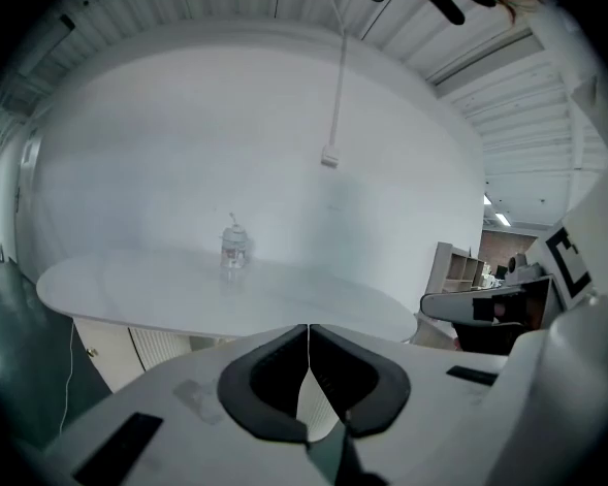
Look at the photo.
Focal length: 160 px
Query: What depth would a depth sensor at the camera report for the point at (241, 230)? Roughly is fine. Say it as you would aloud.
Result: fifty-three centimetres
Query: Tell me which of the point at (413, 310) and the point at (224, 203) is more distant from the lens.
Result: the point at (413, 310)
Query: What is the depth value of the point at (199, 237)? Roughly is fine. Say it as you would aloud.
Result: sixty-seven centimetres
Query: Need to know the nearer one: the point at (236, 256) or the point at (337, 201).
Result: the point at (236, 256)
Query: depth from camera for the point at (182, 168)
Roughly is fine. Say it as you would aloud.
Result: sixty centimetres
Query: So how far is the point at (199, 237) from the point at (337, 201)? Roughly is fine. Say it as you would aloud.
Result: seventy centimetres
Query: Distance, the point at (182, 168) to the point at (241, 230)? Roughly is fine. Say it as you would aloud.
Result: forty-eight centimetres
